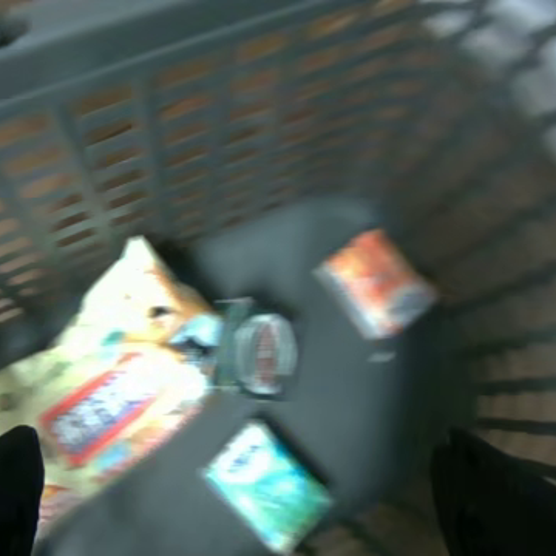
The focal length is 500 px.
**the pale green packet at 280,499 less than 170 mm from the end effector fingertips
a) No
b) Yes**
a

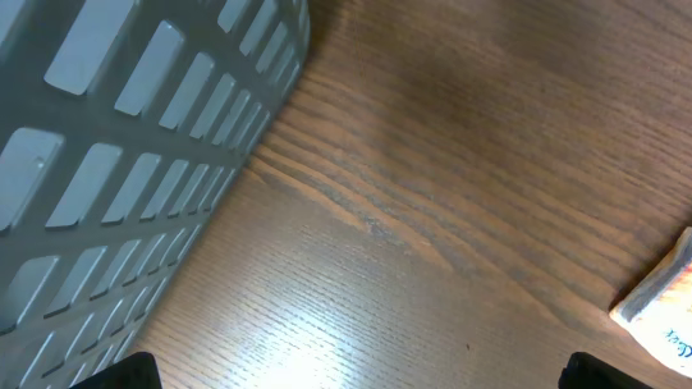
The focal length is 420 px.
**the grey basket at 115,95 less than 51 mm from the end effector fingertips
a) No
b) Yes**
a

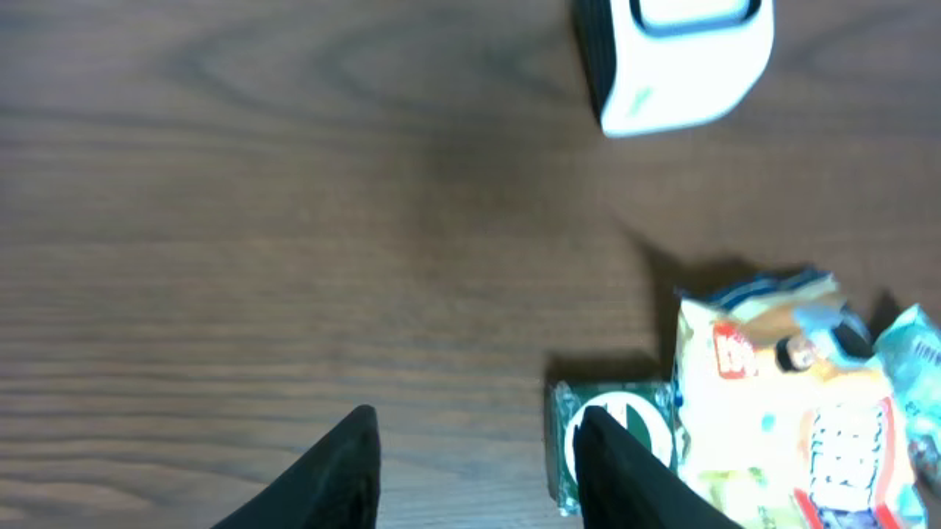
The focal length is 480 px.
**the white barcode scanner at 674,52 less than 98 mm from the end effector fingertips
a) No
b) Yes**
a

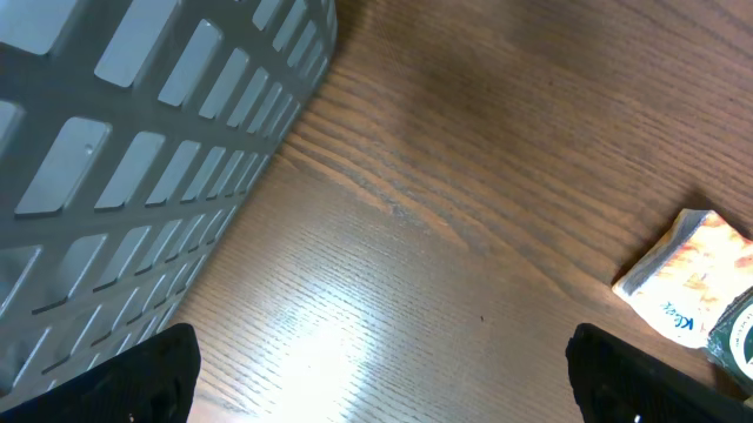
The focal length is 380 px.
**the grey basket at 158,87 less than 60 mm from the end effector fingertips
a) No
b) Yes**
a

